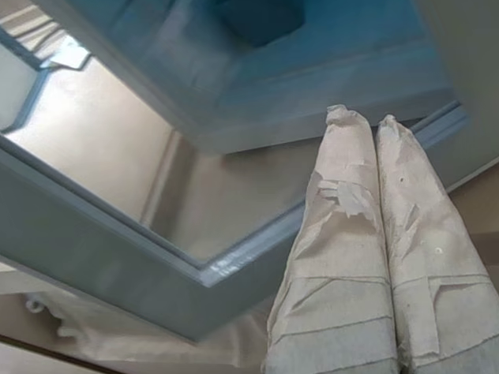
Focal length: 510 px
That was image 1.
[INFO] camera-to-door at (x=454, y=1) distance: 29.9 cm
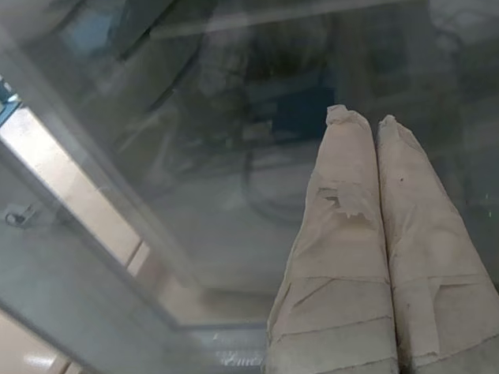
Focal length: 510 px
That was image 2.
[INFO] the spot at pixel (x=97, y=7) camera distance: 34.6 cm
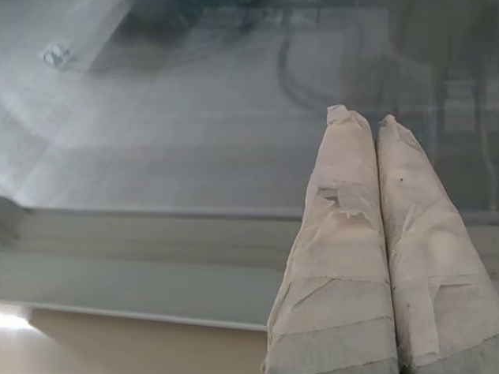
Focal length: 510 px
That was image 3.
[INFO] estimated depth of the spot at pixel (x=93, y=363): 27.7 cm
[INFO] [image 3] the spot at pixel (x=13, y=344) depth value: 30.5 cm
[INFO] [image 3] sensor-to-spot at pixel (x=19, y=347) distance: 30.2 cm
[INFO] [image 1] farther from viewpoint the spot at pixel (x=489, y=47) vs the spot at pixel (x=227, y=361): the spot at pixel (x=227, y=361)
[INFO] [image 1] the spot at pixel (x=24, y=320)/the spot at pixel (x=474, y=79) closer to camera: the spot at pixel (x=474, y=79)
